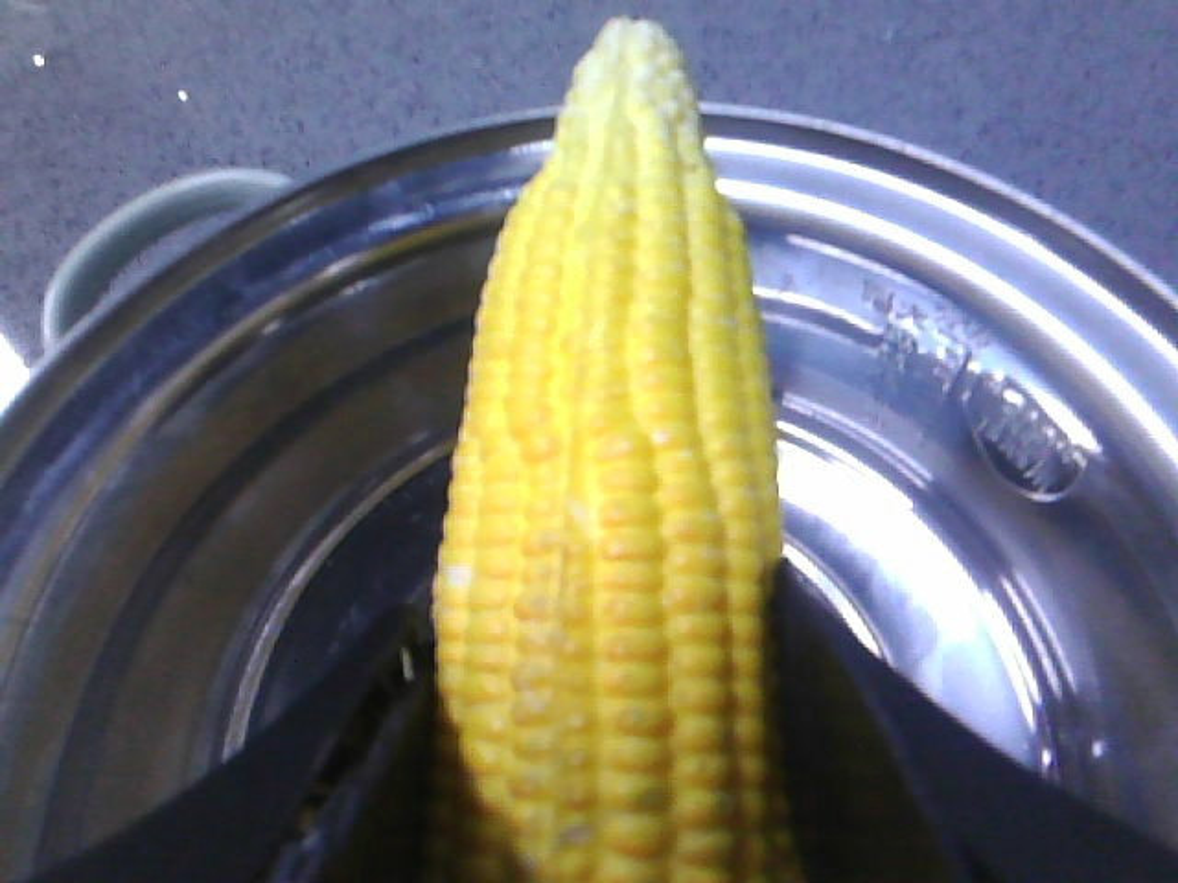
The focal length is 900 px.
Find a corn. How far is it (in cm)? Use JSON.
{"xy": [612, 547], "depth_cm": 9.5}
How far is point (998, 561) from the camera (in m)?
0.20
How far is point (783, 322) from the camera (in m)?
0.21
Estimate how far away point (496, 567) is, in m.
0.10
